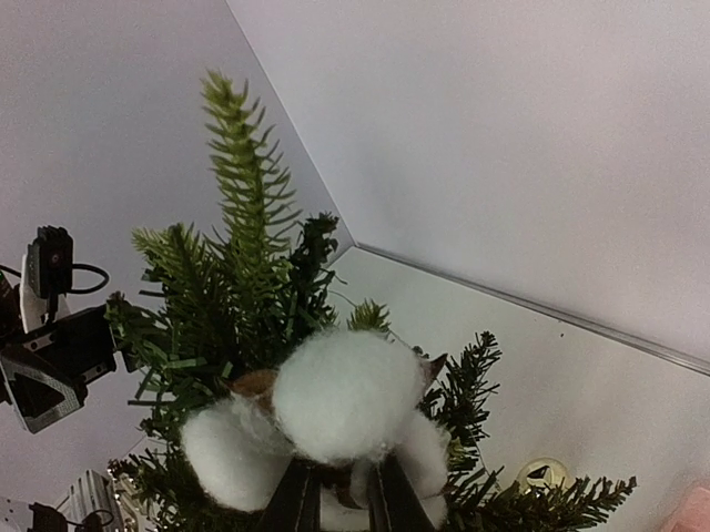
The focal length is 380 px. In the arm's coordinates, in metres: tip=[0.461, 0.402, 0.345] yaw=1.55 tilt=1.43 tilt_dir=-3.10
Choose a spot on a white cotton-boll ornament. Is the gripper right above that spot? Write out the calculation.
White cotton-boll ornament: pixel (237, 453)
Spot straight below the gripper: (344, 460)
Error right in the image ≈ -0.023 m
Error up in the image ≈ -0.002 m
Image right, in the arm's axes = (cos(yaw), sin(yaw)) = (cos(1.55), sin(1.55)) = (0.021, 1.000)
Image up, in the arm's axes = (-sin(yaw), cos(yaw)) = (-1.000, 0.021)
Move = error right × image right + error up × image up = -0.023 × (0.021, 1.000) + (-0.002) × (-1.000, 0.021) = (0.002, -0.023) m
Goal = tip + move = (0.461, 0.402) + (0.002, -0.023) = (0.463, 0.379) m
Length of the move = √(0.002² + (-0.023)²) = 0.023 m
Lined up (within 0.02 m)? 0.023 ≥ 0.02, so no
